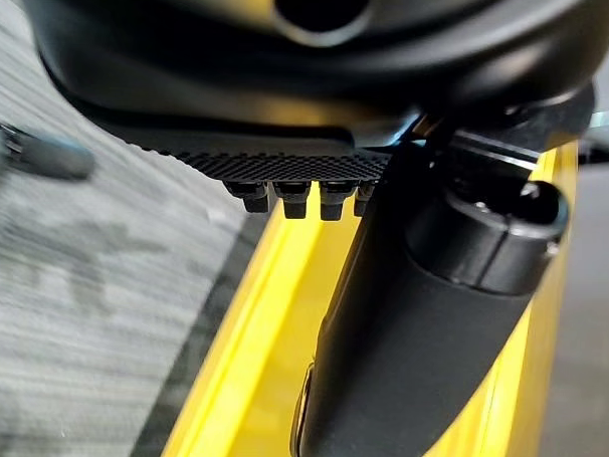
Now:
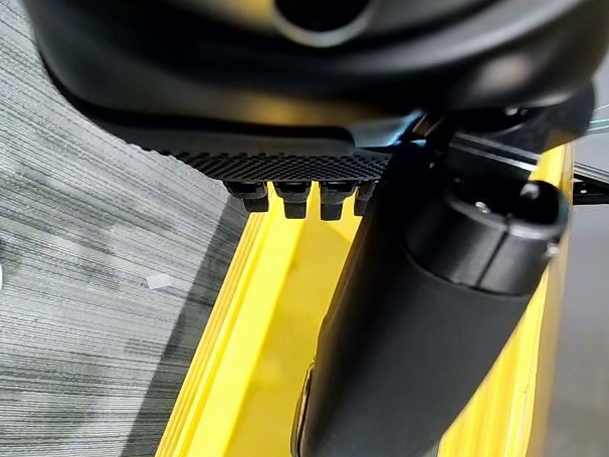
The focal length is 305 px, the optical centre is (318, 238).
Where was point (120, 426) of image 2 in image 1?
[174, 335]
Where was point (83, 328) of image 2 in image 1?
[156, 241]
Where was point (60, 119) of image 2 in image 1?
hidden
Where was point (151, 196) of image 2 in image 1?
hidden
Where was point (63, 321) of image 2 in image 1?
[142, 231]
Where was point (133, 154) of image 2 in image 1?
hidden
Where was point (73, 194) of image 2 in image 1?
hidden
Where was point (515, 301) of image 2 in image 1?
on the gripper
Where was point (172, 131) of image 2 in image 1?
on the gripper
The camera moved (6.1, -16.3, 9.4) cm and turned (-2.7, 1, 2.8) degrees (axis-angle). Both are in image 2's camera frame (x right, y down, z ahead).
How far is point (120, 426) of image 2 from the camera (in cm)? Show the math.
Match in image 1: (174, 335)
Lens distortion: small
With the camera's turn undone = (174, 335) rotated by (2.7, -1, -2.8) degrees = (174, 327)
Shift in y = 327 − 426 = -99 px
Pixels from centre = 327 − 238 = 89 px
Depth = (focal length × move down − pixels from centre × move ahead) / shift = (305 × (-16.3) − 89 × 9.4) / (-99) = (-4971.5 − 836.6) / (-99) = -5808.1 / (-99) = 58.7 cm
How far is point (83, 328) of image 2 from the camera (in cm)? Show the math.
Match in image 1: (156, 241)
Lens distortion: small
With the camera's turn undone = (156, 241) rotated by (2.7, -1, -2.8) degrees = (149, 235)
Shift in y = 235 − 328 = -93 px
Pixels from centre = 235 − 238 = -3 px
Depth = (focal length × move down − pixels from centre × move ahead) / shift = (305 × (-16.3) − (-3) × 9.4) / (-93) = (-4971.5 − (-28.2)) / (-93) = -4943.3 / (-93) = 53.2 cm
